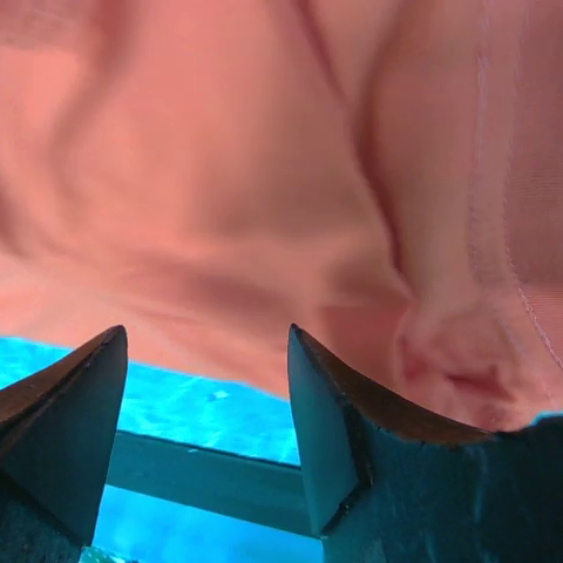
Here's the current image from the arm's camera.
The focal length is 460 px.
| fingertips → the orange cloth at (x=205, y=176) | 5.1 centimeters. |
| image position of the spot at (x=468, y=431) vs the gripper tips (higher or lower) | Lower. |
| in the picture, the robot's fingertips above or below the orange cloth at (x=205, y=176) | Below. |
